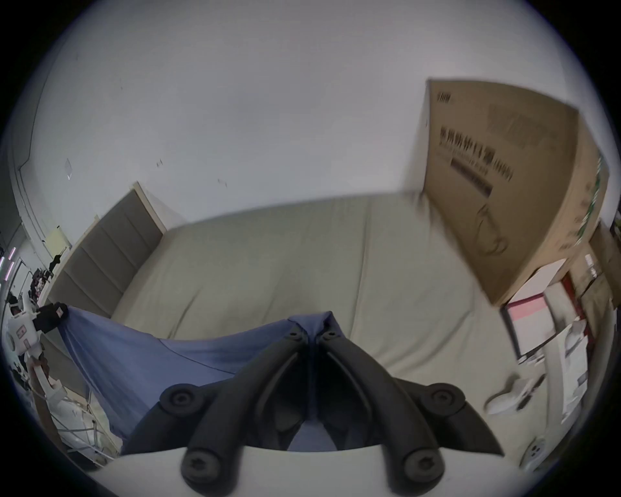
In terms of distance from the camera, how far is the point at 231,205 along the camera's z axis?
849mm

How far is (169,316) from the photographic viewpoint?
461mm

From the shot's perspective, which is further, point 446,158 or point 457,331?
point 446,158

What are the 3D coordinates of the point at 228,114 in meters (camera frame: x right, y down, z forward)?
(-0.323, -0.527, 0.548)

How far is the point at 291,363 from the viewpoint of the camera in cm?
7.2

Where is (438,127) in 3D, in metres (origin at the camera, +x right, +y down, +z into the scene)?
(0.466, -0.442, 0.466)

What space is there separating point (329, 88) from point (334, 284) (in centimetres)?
65.6

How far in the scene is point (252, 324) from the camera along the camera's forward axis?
41.7 cm

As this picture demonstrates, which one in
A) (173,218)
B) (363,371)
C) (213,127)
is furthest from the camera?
(173,218)

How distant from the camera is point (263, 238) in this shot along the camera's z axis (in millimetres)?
654

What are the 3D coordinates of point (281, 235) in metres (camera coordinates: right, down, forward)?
(-0.103, -0.047, 0.648)

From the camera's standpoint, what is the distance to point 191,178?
0.744 metres

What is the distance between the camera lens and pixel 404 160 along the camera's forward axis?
0.647 metres

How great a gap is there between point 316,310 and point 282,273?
0.509ft

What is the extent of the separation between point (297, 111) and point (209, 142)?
397mm

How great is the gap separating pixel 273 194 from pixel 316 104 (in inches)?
16.99

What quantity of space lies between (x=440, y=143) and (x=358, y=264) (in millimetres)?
546

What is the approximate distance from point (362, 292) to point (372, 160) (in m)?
0.536

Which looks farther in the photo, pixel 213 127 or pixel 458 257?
pixel 213 127

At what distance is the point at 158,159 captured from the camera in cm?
65.3

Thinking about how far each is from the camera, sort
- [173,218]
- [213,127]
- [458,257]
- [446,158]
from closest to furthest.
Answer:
1. [458,257]
2. [446,158]
3. [213,127]
4. [173,218]

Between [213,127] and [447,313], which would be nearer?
[447,313]

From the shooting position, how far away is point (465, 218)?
1.411 feet
